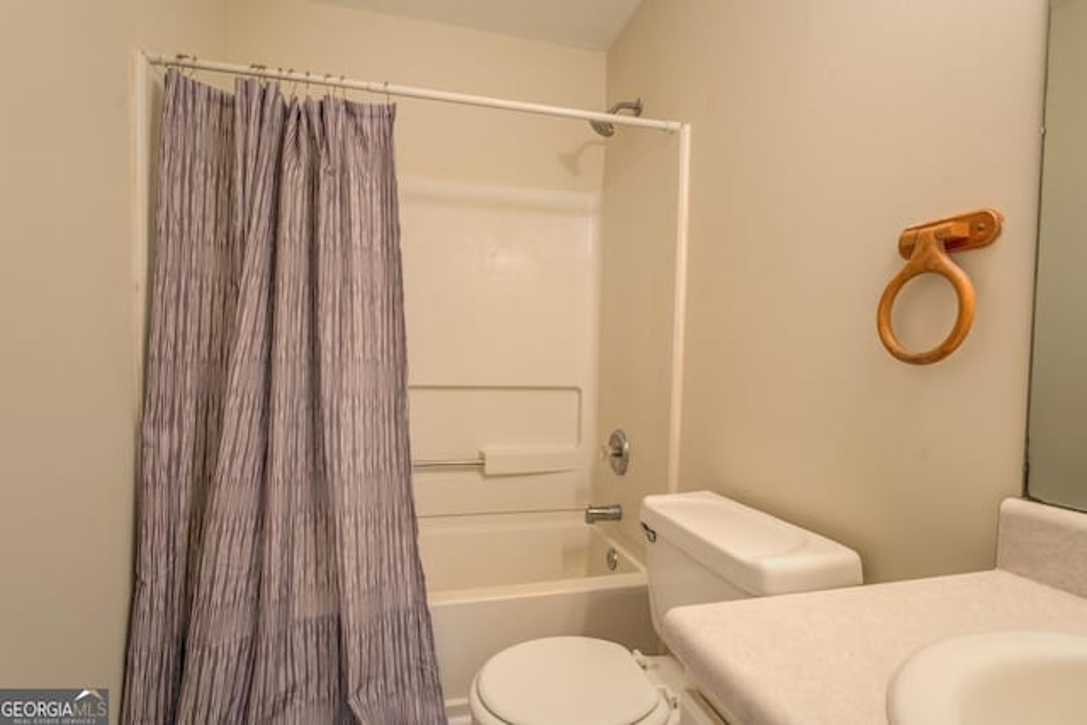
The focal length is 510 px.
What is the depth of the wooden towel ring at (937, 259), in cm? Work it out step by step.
Edge pixels: (962, 213), (915, 365)
True size ~ 24.5 cm
Apparent size = sqrt((962 - 915)**2 + (365 - 213)**2) = 159 px
Depth = focal length * true size / apparent size = 510 * 24.5 / 159 = 78.6 cm
